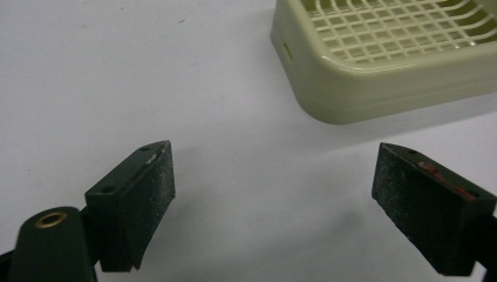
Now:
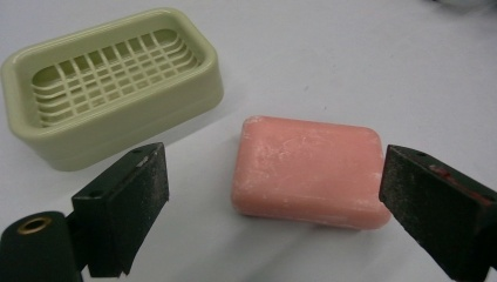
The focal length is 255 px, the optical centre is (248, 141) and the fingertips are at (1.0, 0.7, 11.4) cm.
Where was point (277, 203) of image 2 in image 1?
out of view
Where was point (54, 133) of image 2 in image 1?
[364, 73]
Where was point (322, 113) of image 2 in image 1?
out of view
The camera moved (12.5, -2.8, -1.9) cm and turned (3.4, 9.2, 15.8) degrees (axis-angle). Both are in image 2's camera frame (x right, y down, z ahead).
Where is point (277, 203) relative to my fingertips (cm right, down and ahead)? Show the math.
In image 1: out of view, so can't triangulate
Depth ≈ 11.9 cm
Right of the camera = (x − centre x) × depth ÷ focal length = (277 − 248) × 11.9 ÷ 255 = 1.4 cm
Down from the camera = (y − centre y) × depth ÷ focal length = (203 − 141) × 11.9 ÷ 255 = 2.9 cm
Offset = (right, down, depth) − fingertips = (1.4, 2.9, 11.9) − (1.0, 0.7, 11.4) = (0.4, 2.2, 0.5) cm
Between the fingers? no
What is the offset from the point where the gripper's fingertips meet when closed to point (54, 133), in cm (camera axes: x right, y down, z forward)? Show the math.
In image 1: (364, 73)
Lens distortion: small
Without the rotation = (364, 73) rotated by (-3.4, -9.2, -15.8) degrees = (298, 70)
Disparity in x = 298 − 54 = 244 px
Pixels from centre = 298 − 248 = 50 px
Depth = (focal length × move right − pixels from centre × move ahead) ÷ disparity = (255 × 12.5 − 50 × (-1.9)) ÷ 244 = (3187.5 − (-95)) ÷ 244 = 3282.5 ÷ 244 = 13.5 cm
Right of the camera = (x − centre x) × depth ÷ focal length = (54 − 248) × 13.5 ÷ 255 = -10.3 cm
Down from the camera = (y − centre y) × depth ÷ focal length = (133 − 141) × 13.5 ÷ 255 = -0.4 cm
Offset = (right, down, depth) − fingertips = (-10.3, -0.4, 13.5) − (1.0, 0.7, 11.4) = (-11.3, -1.1, 2.1) cm
Between the fingers? no
